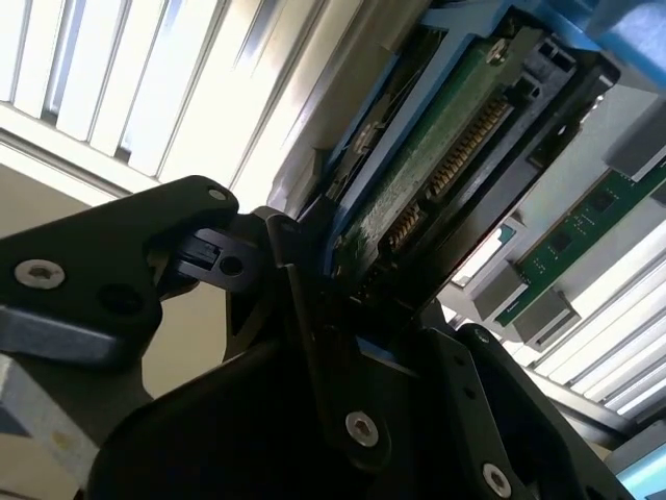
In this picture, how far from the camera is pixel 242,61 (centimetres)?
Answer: 21.0 cm
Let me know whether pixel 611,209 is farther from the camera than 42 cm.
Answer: No
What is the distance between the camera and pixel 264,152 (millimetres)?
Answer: 235 mm
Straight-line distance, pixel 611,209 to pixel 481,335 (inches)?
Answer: 6.1 in
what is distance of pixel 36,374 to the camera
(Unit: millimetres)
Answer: 61 mm
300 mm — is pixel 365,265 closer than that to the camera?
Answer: Yes
